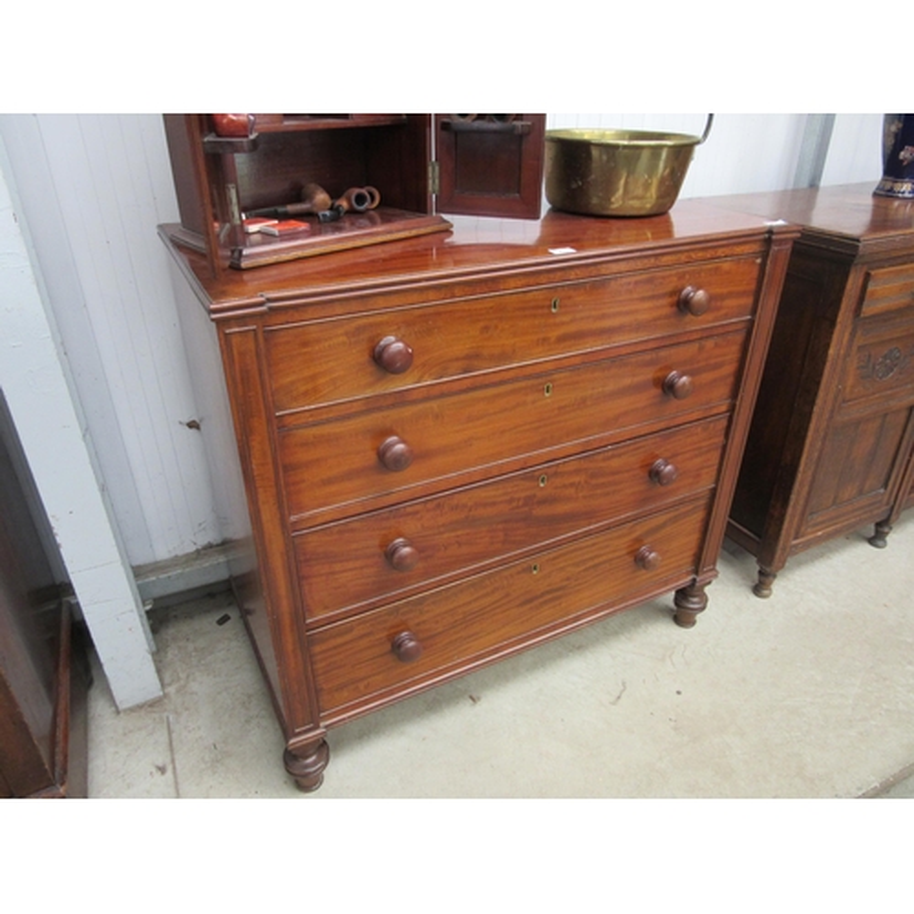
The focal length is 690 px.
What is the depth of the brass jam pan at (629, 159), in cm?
137.1
